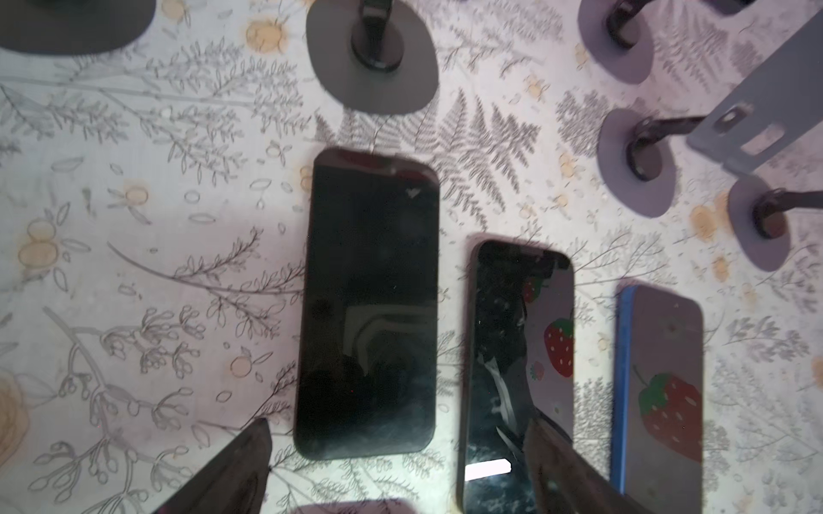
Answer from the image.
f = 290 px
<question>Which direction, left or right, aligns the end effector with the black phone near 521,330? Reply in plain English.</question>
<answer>To bring the tool in line with the black phone near 521,330, nudge it right.</answer>
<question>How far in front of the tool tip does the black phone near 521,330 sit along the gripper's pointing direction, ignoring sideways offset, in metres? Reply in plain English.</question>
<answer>The fingertips would draw even with the black phone near 521,330 after a forward move of 0.078 m.</answer>
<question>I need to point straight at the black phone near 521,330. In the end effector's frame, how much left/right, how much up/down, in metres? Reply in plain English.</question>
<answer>The sideways and vertical offset from the gripper's axis to the black phone near 521,330 is 0.075 m to the right and 0.022 m down.</answer>
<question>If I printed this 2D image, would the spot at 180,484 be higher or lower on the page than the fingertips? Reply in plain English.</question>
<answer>In the 2D image, the spot at 180,484 appears lower than the fingertips.</answer>
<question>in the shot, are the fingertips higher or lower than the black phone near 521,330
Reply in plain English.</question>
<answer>In the shot, the fingertips appear lower than the black phone near 521,330.</answer>
